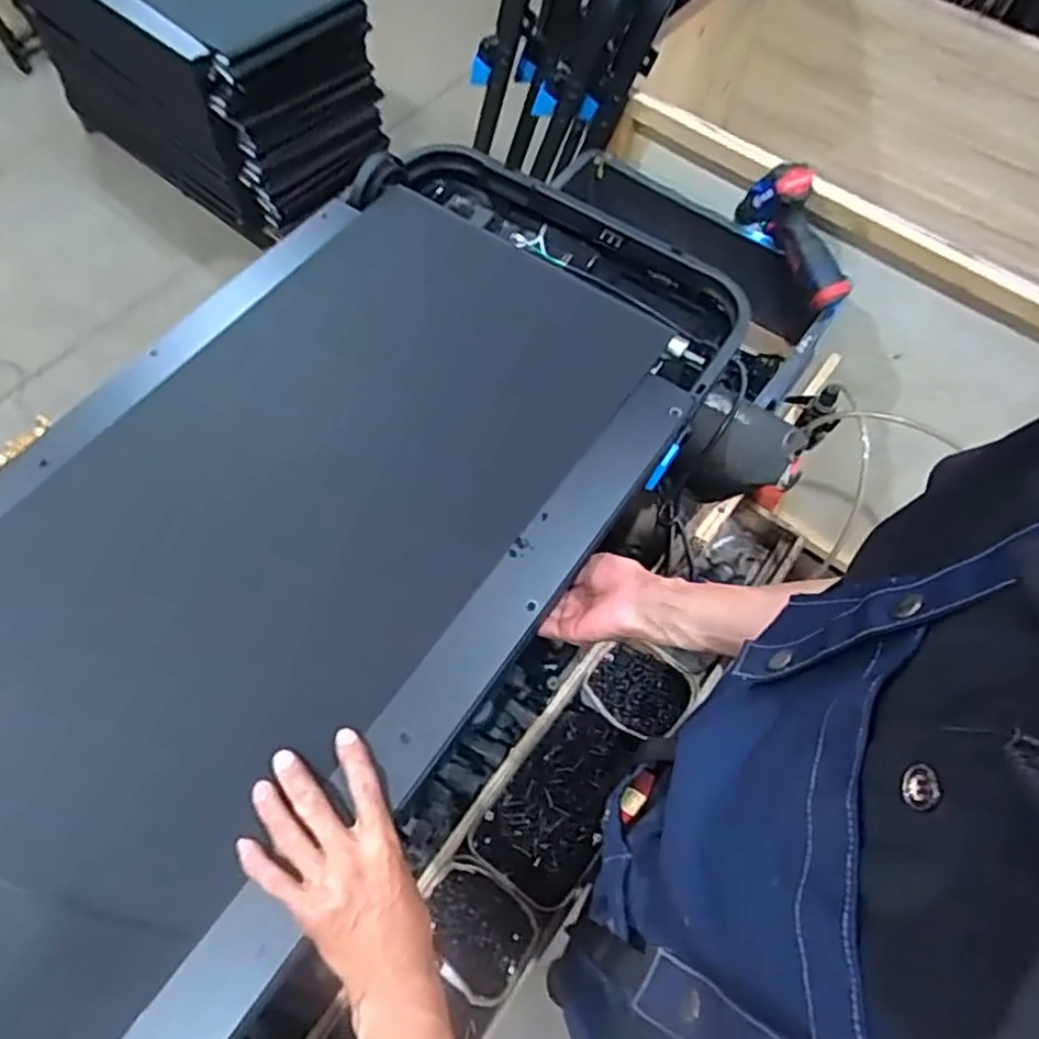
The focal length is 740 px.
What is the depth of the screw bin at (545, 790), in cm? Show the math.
Endpoints: (621, 732), (513, 883)
Actual size ≈ 21.3 cm
Size in pixels = √((621 − 513)² + (883 − 732)²) = 186 px
Distance from the camera = focal length × actual size ÷ size in pixels = 740 × 21.3 ÷ 186 = 84.7 cm
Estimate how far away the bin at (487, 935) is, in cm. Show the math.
Endpoints: (508, 883), (446, 984)
Actual size ≈ 12.2 cm
Size in pixels = √((508 − 446)² + (984 − 883)²) = 119 px
Distance from the camera = focal length × actual size ÷ size in pixels = 740 × 12.2 ÷ 119 = 75.9 cm
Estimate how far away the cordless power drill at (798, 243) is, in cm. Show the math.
Endpoints: (752, 184), (848, 293)
Actual size ≈ 20.4 cm
Size in pixels = √((848 − 752)² + (293 − 184)²) = 145 px
Distance from the camera = focal length × actual size ÷ size in pixels = 740 × 20.4 ÷ 145 = 104.1 cm
